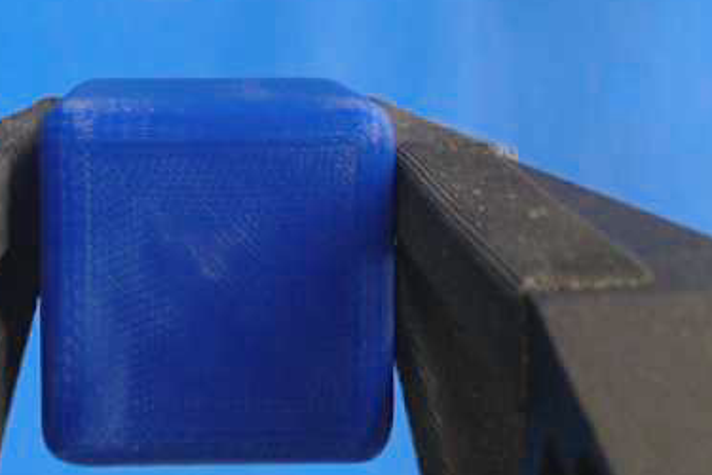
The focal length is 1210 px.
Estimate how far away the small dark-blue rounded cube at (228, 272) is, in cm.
12.8
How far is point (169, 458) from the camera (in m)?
0.126
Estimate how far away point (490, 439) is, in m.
0.124
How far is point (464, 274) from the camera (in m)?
0.108
